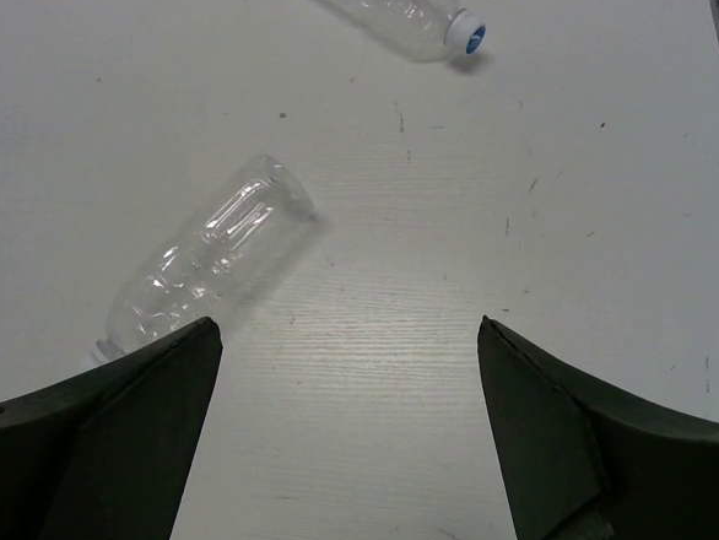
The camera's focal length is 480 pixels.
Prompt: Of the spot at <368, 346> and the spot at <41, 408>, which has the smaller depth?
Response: The spot at <41, 408> is closer to the camera.

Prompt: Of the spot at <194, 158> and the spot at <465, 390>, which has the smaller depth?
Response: The spot at <465, 390> is closer to the camera.

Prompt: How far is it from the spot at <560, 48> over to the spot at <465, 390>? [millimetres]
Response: 322 mm

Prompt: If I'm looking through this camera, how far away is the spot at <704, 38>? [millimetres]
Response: The spot at <704, 38> sits about 419 mm away.

